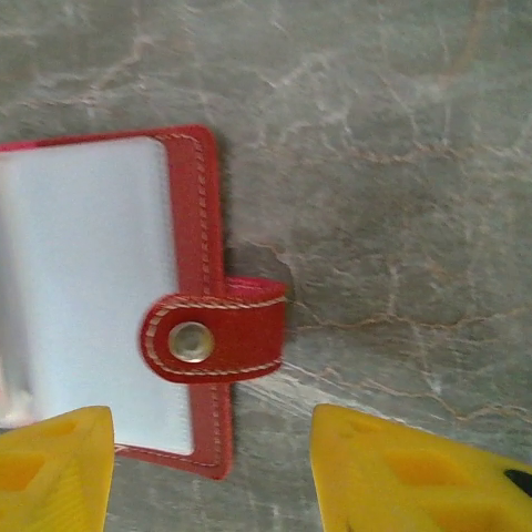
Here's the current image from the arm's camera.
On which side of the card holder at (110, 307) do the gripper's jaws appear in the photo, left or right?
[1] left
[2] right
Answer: [2] right
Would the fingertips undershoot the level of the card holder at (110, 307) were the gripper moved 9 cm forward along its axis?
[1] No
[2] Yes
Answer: [1] No
